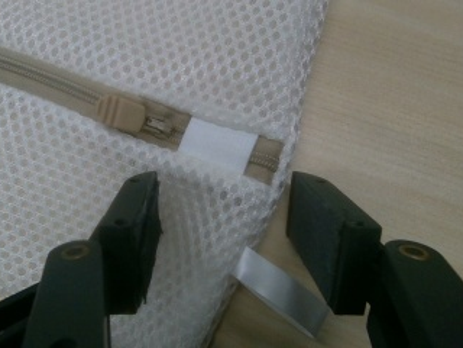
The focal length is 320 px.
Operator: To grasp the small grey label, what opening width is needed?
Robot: 1.1 centimetres
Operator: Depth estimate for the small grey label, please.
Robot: 9.5 centimetres
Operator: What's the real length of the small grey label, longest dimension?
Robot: 3.0 centimetres
